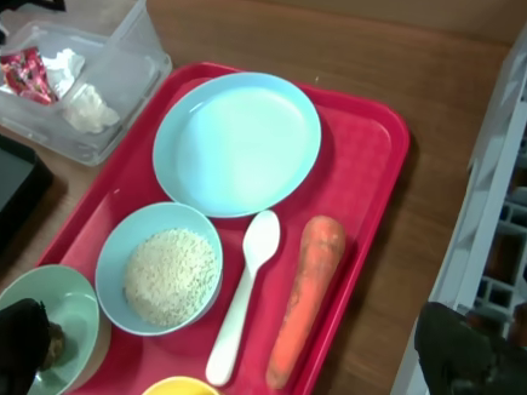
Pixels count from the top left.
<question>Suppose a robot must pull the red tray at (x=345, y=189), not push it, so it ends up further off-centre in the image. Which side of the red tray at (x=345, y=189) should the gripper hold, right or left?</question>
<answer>right</answer>
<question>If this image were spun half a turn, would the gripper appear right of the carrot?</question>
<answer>yes</answer>
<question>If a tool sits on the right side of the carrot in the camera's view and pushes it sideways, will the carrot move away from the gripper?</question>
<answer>no</answer>
